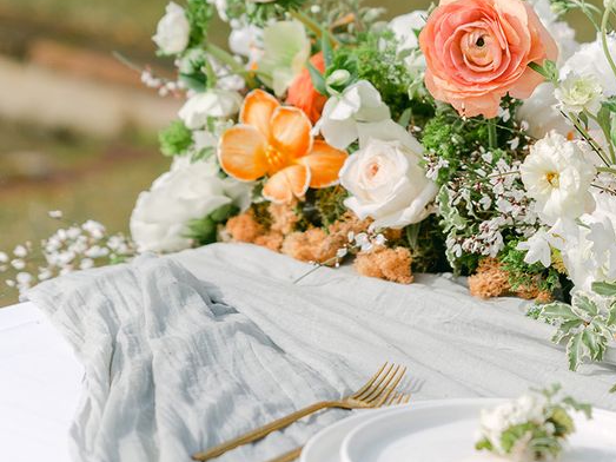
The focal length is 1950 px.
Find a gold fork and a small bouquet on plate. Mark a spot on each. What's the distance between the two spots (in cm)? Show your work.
Gold fork: at (350, 402), depth ≈ 142.1 cm
Small bouquet on plate: at (530, 429), depth ≈ 125.3 cm
Gap in the image plane ≈ 12.5 cm
Depth gap = 142.1 - 125.3 = 16.8 cm
Total distance = √(gap in the image plane² + depth gap²) = √(12.5² + 16.8²) = 20.9 cm
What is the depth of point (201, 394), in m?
1.429
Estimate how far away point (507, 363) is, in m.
1.558
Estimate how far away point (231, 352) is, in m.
1.508
